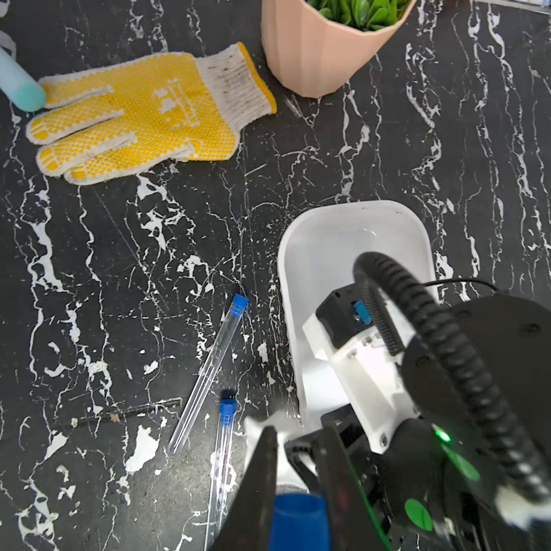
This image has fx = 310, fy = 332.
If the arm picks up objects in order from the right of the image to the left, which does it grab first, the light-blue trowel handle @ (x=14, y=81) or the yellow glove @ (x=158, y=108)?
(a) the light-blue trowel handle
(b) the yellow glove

b

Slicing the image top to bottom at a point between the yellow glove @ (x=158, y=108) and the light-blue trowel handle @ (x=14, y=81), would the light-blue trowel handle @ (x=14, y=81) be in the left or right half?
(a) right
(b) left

b

